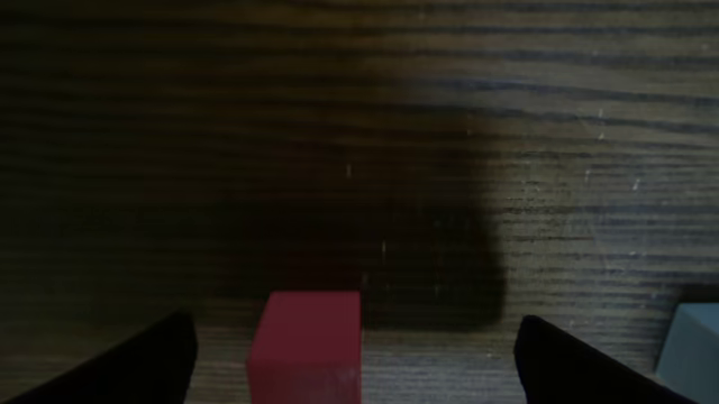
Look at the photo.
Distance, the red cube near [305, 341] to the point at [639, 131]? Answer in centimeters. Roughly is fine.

roughly 10 centimetres

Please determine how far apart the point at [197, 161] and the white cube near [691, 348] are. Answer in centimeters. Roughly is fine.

roughly 14 centimetres

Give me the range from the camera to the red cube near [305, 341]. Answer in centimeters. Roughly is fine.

roughly 9 centimetres

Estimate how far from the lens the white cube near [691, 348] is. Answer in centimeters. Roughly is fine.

roughly 10 centimetres

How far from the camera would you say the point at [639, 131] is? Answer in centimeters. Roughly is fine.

roughly 9 centimetres

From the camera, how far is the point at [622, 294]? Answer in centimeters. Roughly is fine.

roughly 10 centimetres

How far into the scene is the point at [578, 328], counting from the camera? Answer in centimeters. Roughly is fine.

roughly 11 centimetres

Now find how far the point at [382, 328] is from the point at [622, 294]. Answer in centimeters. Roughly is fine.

roughly 7 centimetres

